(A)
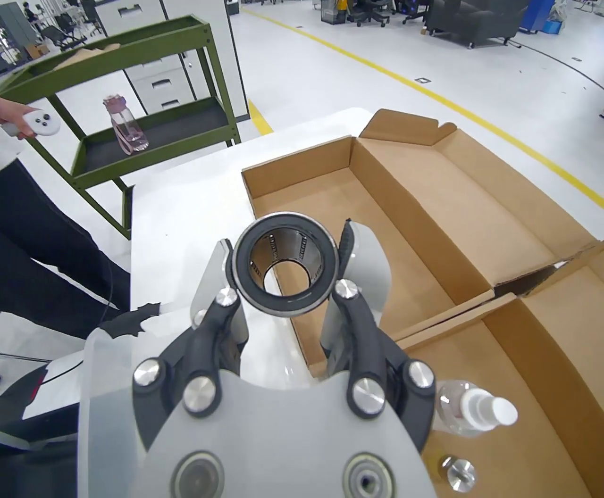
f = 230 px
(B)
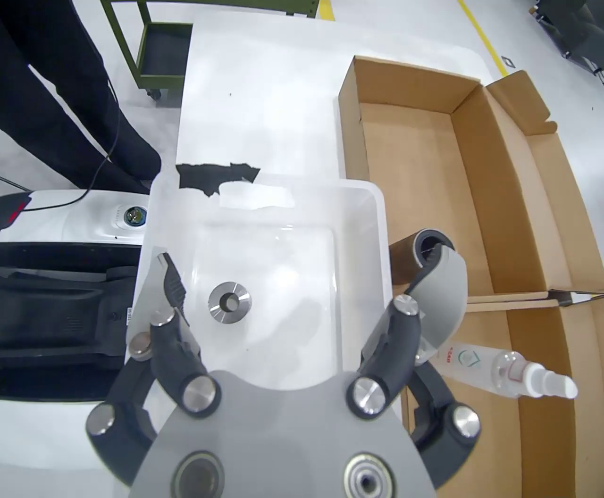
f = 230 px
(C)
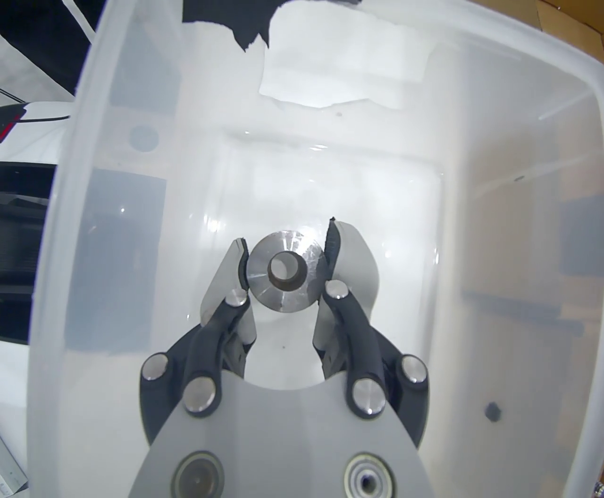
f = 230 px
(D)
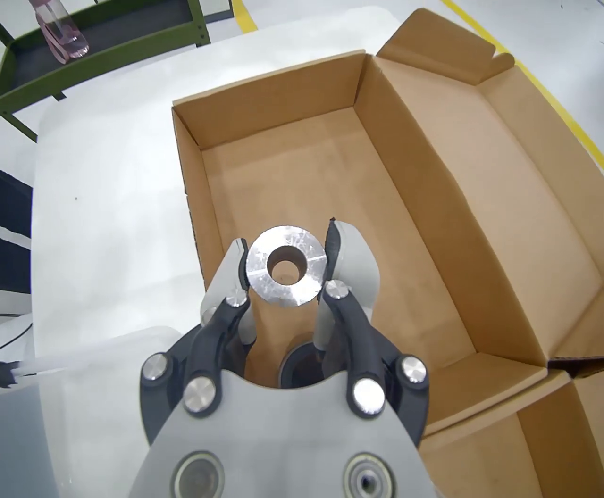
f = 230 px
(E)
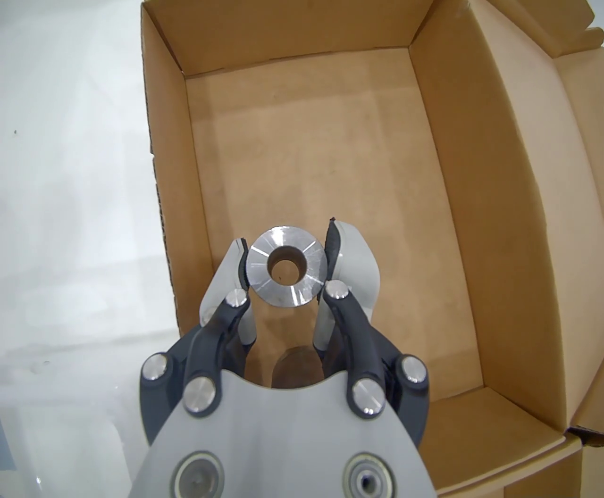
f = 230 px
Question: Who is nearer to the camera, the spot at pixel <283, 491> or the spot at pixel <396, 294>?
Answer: The spot at pixel <283, 491>

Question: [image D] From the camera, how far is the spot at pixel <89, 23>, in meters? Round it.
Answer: 0.7 m

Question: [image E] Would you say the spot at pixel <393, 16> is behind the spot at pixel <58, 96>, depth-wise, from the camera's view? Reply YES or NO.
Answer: NO

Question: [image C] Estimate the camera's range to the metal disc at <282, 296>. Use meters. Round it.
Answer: 0.1 m

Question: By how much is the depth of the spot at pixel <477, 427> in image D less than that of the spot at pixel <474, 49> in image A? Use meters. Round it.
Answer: 2.6 m

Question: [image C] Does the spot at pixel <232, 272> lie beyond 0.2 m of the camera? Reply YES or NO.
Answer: NO

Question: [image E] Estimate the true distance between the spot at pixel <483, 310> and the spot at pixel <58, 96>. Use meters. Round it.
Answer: 0.4 m

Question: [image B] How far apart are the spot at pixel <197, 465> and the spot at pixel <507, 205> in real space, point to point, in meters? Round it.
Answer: 0.4 m

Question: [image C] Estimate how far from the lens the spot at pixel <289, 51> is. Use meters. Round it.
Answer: 0.1 m

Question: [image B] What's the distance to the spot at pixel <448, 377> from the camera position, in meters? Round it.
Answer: 0.2 m

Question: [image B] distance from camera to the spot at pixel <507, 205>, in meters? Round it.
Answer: 0.3 m

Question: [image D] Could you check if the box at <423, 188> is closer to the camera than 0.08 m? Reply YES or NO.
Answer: NO

